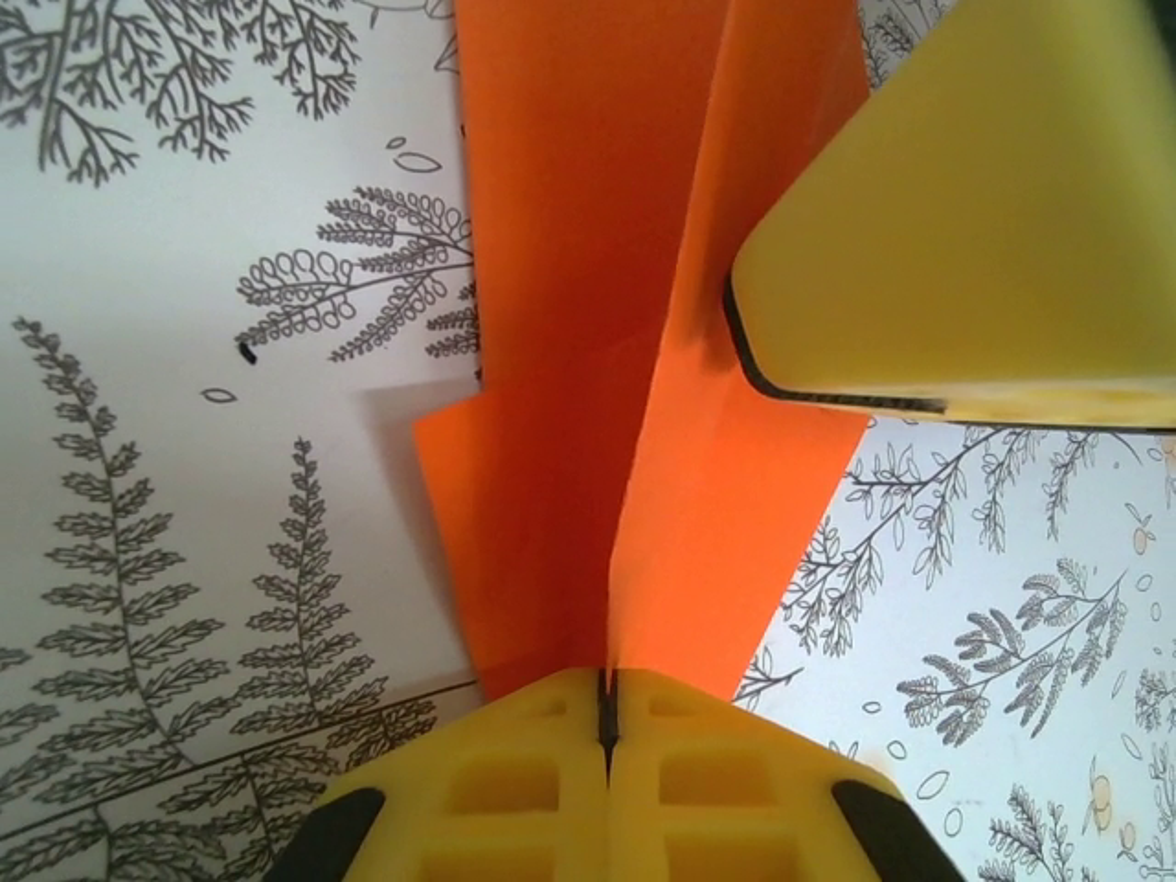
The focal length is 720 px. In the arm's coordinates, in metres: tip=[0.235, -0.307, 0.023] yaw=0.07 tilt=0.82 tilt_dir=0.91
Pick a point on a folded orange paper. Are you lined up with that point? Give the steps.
Folded orange paper: pixel (552, 370)
Spot straight below the gripper: (571, 692)
Error right in the image: about -0.006 m
Error up in the image: about 0.046 m
Image right, in the arm's axes = (cos(yaw), sin(yaw)) = (cos(0.07), sin(0.07)) = (0.998, 0.070)
Image up, in the arm's axes = (-sin(yaw), cos(yaw)) = (-0.070, 0.998)
Move = error right * image right + error up * image up = -0.006 * (0.998, 0.070) + 0.046 * (-0.070, 0.998) = (-0.009, 0.045) m
Goal = tip + move = (0.235, -0.307) + (-0.009, 0.045) = (0.226, -0.262) m
Length of the move = sqrt((-0.009)^2 + 0.045^2) = 0.046 m
Lined up (within 0.02 m)? 0.046 >= 0.02, so no
